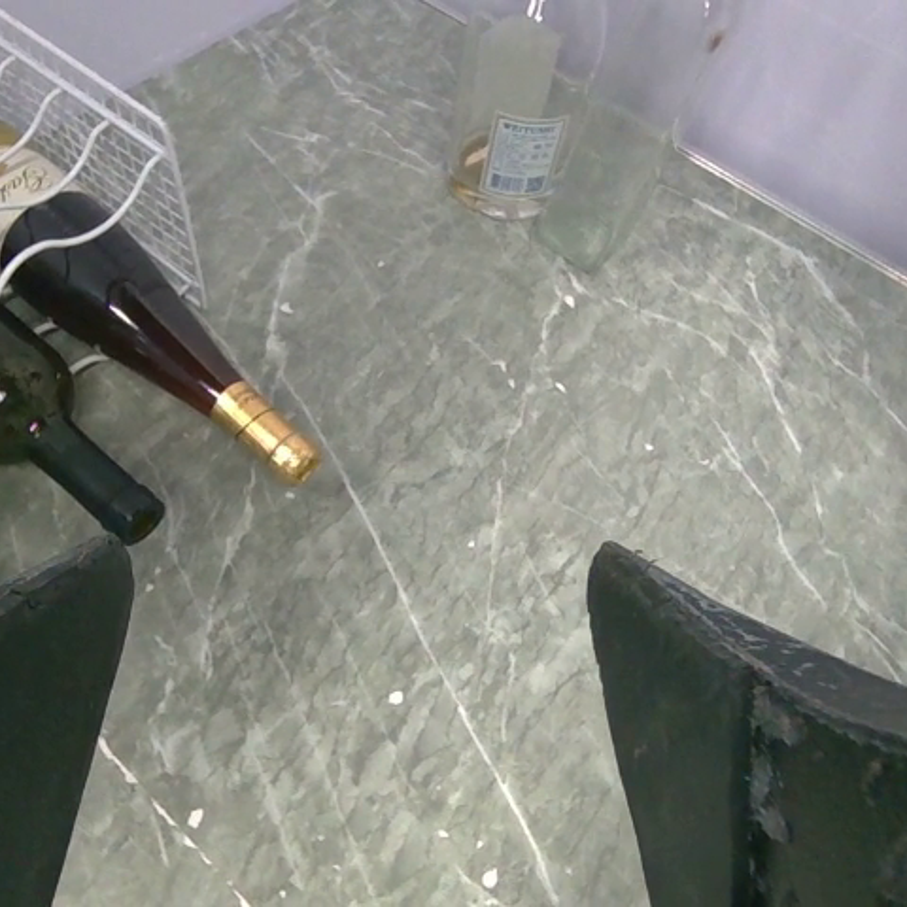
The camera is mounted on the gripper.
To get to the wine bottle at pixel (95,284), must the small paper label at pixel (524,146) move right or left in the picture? left
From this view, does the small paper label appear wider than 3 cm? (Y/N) Y.
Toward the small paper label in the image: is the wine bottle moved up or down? up
